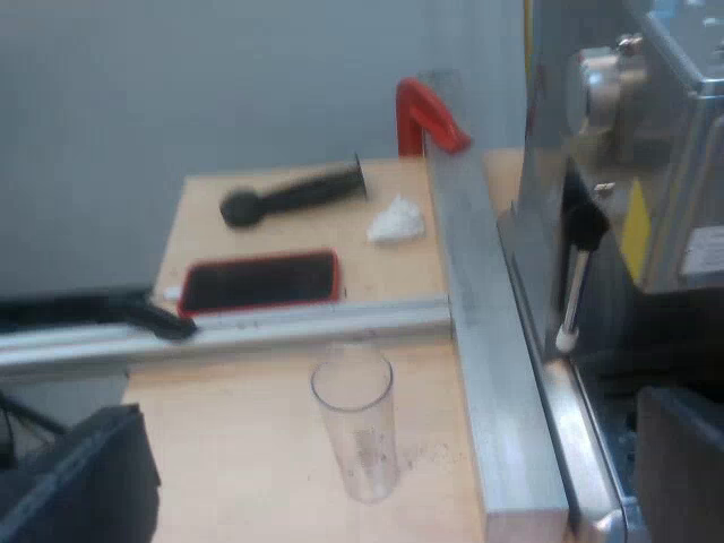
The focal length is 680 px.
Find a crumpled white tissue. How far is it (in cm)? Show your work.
Pixel: (396, 221)
Opposite edges: (371, 224), (421, 214)
Size in pixels = sqrt((421 - 371)^2 + (224 - 214)^2) = 51 px
Actual size ≈ 5.0 cm
Depth = focal length * actual size / size in pixels = 680 * 5.0 / 51 = 66.7 cm
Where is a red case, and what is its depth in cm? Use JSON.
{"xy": [260, 281], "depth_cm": 63.5}
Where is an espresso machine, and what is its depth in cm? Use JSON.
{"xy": [645, 170], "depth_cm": 28.2}
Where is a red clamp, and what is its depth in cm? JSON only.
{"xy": [428, 115], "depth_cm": 70.8}
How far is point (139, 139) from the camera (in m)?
1.238
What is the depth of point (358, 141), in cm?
118.0
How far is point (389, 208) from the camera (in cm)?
67.6
